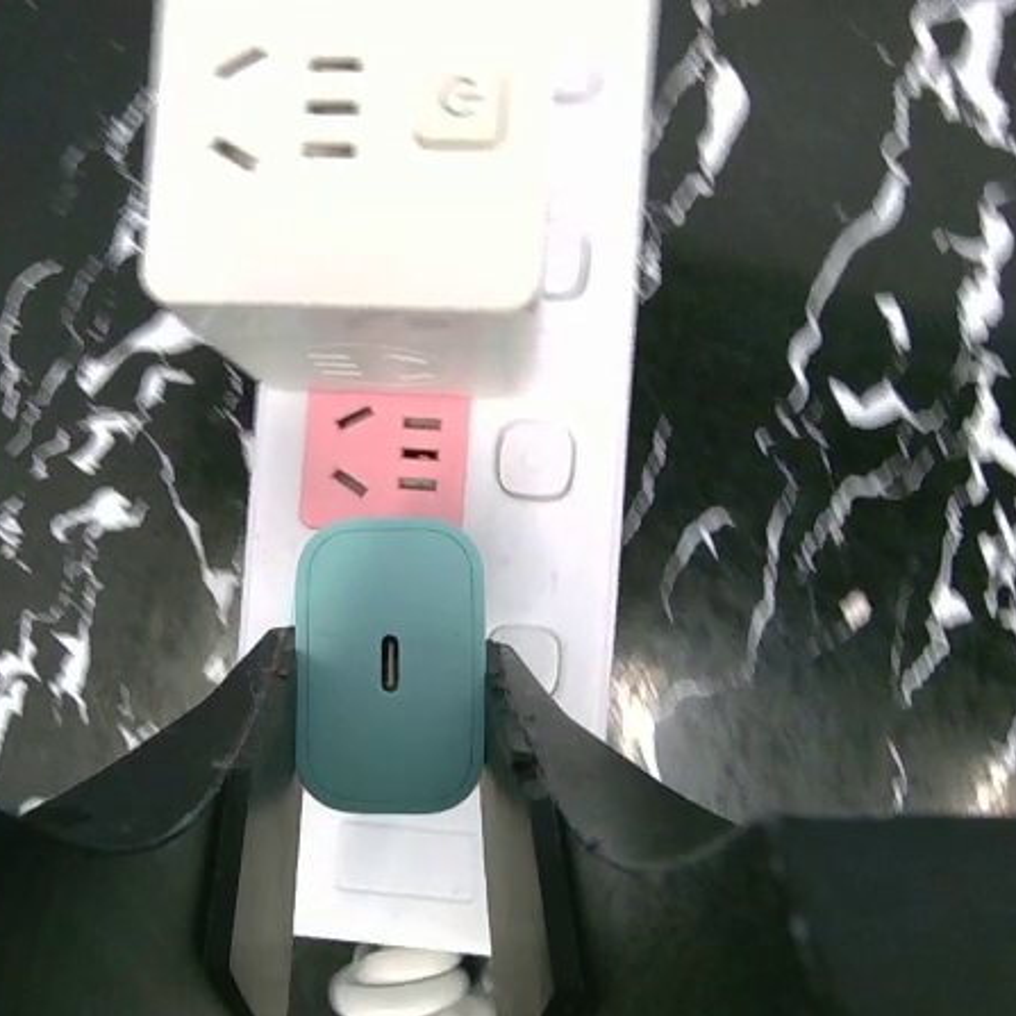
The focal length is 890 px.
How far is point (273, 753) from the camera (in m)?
0.111
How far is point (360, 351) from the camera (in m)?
0.148
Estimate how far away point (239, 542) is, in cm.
21.7
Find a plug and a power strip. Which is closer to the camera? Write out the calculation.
Plug: pixel (351, 153), depth ≈ 12.4 cm
Power strip: pixel (382, 880), depth ≈ 17.3 cm
Compare the depths: 12.4 < 17.3
Closer: plug
